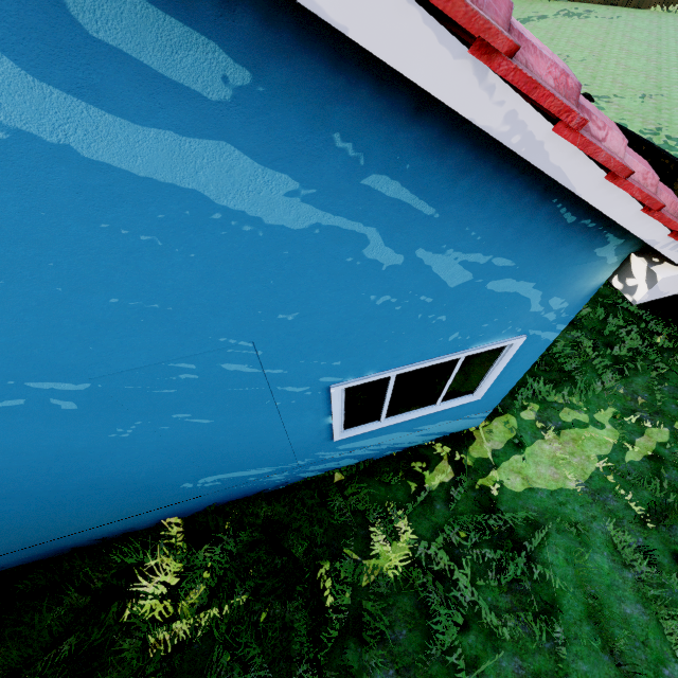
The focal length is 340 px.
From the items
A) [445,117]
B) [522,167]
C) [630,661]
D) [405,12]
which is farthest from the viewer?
[630,661]

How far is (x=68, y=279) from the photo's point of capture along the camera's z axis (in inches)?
59.8

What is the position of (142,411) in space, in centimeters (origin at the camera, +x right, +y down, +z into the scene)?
(-146, 54, 252)

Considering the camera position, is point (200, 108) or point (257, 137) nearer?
point (200, 108)

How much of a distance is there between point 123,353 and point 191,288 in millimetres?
646

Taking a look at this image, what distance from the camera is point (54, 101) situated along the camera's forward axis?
41.1 inches

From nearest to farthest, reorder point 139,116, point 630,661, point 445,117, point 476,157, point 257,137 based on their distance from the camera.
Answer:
1. point 139,116
2. point 257,137
3. point 445,117
4. point 476,157
5. point 630,661

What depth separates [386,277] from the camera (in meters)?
2.11

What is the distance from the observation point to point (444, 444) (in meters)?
5.64

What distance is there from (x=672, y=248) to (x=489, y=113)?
1.99 metres

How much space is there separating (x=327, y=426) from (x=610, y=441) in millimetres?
4963

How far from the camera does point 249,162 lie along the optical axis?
1.35m

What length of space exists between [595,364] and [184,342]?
7.33 m

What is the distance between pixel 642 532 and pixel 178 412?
6.43 m

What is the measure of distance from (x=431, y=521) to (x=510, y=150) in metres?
4.97

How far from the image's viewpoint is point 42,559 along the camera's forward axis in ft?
15.4

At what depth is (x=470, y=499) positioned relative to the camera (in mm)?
5164

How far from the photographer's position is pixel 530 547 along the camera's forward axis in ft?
15.7

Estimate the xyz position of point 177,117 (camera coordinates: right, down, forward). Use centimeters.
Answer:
(-55, -76, 116)

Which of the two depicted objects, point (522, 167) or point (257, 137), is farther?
point (522, 167)

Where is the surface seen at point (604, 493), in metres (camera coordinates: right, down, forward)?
(4.05, 2.35, 5.17)

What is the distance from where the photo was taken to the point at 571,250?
2.44 meters

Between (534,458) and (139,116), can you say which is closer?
(139,116)
